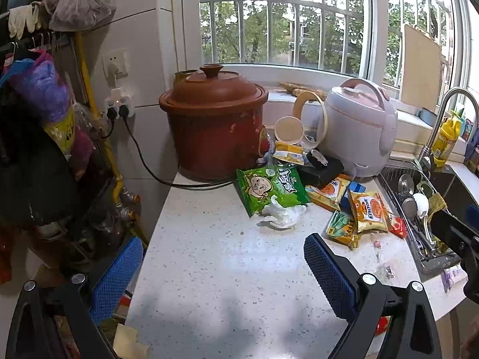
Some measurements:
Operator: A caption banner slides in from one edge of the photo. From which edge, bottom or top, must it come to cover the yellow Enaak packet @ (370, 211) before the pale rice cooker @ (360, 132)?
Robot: Bottom.
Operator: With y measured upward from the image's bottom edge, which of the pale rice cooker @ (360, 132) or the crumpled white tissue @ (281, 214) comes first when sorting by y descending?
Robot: The pale rice cooker.
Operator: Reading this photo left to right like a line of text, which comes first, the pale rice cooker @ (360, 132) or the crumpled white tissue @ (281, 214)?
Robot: The crumpled white tissue.
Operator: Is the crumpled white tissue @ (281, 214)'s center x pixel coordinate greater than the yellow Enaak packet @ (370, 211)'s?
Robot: No.
